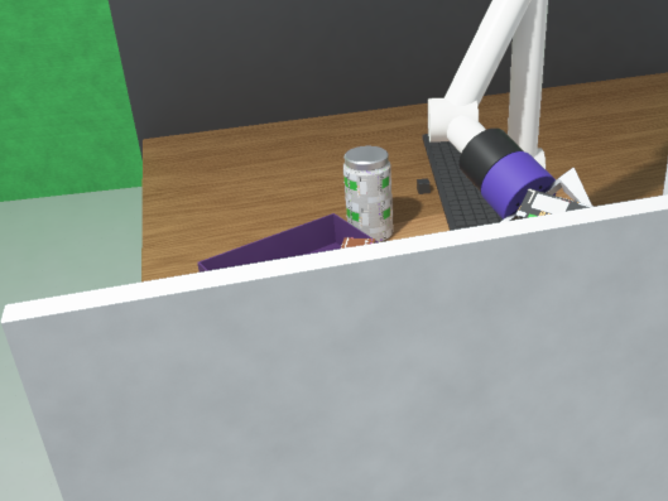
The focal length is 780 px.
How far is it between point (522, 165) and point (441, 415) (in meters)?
0.40

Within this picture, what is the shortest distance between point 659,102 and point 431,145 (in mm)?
607

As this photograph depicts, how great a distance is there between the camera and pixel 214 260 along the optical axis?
1.19 m

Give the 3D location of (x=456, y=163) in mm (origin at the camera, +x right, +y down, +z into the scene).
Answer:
(239, -171, 1515)

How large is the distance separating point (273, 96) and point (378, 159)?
2.079ft

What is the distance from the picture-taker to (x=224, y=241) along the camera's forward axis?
52.98 inches

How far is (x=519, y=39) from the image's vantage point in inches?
40.52

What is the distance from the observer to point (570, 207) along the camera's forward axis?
2.662 feet

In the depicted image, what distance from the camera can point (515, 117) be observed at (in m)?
1.09

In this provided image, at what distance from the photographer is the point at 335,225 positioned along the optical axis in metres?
1.29

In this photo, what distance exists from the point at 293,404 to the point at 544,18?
0.68 metres

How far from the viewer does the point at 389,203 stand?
4.187 feet

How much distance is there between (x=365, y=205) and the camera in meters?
1.26

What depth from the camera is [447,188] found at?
4.662 ft

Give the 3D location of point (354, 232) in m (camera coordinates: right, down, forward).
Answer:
(0.032, -0.028, 1.241)

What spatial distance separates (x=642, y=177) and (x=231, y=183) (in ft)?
2.59

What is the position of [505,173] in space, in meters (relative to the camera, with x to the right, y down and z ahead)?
(0.203, -0.092, 0.914)
